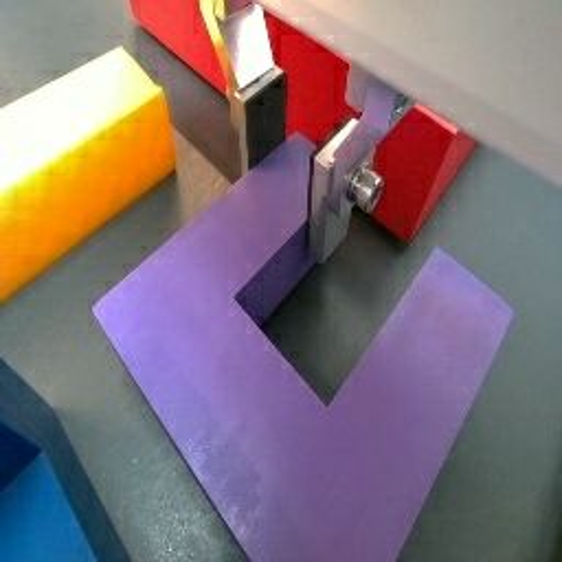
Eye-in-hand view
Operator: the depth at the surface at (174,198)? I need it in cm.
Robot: About 17.8 cm.
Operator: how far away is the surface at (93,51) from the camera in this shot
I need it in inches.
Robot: About 9.2 in.
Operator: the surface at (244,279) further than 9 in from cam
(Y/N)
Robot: N.
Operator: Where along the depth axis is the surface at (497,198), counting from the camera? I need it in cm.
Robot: About 19.3 cm.
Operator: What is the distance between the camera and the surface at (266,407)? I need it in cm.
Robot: About 10.4 cm.
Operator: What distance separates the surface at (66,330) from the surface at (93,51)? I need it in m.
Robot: About 0.166 m.
